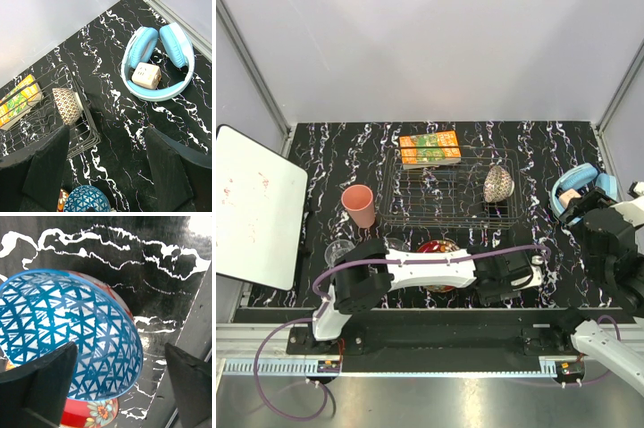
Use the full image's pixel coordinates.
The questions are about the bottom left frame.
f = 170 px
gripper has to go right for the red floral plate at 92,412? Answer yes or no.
No
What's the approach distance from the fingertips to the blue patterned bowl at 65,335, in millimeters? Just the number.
22
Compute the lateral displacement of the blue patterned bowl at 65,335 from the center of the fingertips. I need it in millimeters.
left: 57
